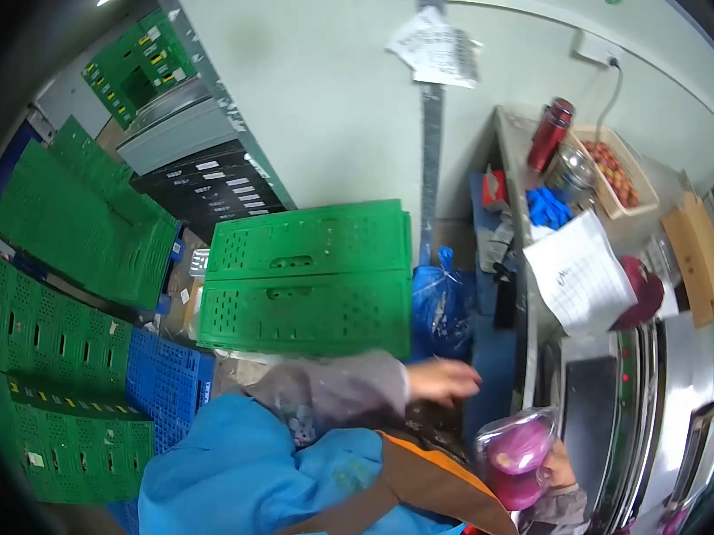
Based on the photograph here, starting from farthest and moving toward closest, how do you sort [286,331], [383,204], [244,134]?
[383,204], [286,331], [244,134]

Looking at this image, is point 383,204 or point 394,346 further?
point 383,204

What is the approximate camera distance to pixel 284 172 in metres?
0.631

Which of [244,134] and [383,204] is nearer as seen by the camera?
[244,134]

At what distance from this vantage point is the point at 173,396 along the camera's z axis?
1.272m

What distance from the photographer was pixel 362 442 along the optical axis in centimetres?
22.9

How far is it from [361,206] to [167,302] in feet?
5.621

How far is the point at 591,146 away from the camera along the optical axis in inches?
23.42

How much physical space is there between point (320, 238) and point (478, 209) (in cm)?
61.6

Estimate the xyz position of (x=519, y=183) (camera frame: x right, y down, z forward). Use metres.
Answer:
(0.419, -0.218, 0.598)

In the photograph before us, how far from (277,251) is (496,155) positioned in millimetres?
841

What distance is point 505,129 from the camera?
700 millimetres

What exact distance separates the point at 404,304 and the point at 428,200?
29.4 centimetres

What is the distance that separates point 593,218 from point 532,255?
0.230 meters

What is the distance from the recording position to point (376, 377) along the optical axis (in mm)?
304

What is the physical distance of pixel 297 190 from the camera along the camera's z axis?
703 millimetres

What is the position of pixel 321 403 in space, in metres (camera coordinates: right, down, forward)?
(-0.043, 0.158, 0.291)

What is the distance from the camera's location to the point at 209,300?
0.733m

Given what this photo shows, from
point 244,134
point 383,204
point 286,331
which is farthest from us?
point 383,204

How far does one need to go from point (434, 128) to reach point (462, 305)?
74.7 cm

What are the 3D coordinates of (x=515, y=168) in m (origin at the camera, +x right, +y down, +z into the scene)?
(0.425, -0.267, 0.618)

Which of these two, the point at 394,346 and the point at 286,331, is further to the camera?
the point at 286,331

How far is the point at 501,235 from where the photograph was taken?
2.769 feet
